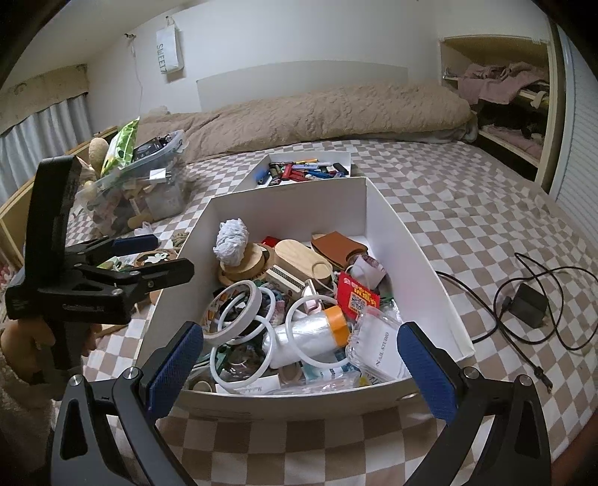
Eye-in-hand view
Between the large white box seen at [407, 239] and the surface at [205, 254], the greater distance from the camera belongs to the surface at [205, 254].
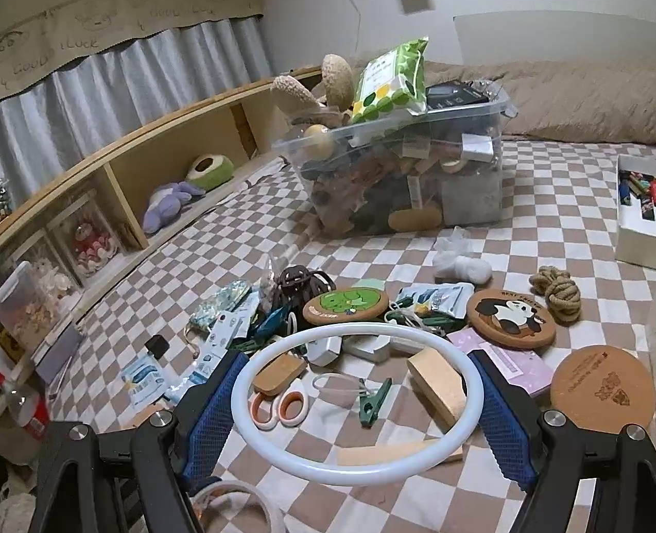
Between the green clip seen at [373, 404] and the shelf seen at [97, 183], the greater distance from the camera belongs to the shelf.
